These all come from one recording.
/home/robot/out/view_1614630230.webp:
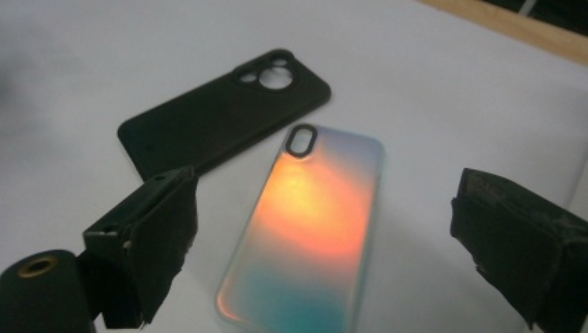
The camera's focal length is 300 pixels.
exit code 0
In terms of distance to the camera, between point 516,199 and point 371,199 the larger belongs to point 371,199.
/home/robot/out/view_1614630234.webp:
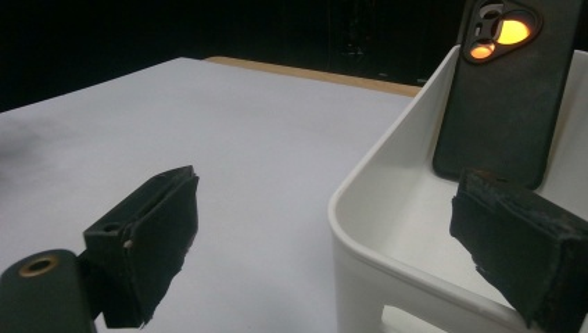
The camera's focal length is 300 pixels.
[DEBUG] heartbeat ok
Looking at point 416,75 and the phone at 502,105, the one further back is point 416,75.
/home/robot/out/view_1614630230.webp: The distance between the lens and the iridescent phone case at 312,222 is 7.6 in.
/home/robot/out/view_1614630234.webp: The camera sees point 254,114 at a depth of 15.9 in.
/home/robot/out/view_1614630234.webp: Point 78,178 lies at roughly 12.0 in from the camera.
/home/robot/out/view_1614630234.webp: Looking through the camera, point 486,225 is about 3.0 in away.
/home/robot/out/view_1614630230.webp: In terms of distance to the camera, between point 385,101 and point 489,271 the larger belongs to point 385,101.
